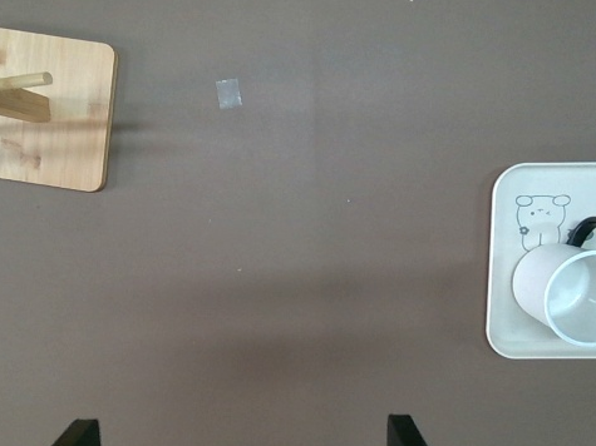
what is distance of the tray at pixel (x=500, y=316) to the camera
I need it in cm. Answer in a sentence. I'd estimate 55.2 centimeters.
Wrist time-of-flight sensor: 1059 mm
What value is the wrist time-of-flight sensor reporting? The wrist time-of-flight sensor is reporting 1059 mm.
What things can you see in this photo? There is a wooden stand, a white mug with a black handle, a white tray with a cartoon drawing, and a small pale square scrap on a brown-grey surface.
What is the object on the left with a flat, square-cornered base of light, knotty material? It is a wooden board or stand with a peg and a block of wood attached to it.
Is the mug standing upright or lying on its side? Lying on its side
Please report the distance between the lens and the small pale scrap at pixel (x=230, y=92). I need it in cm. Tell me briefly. 53.0 centimeters, roughly.
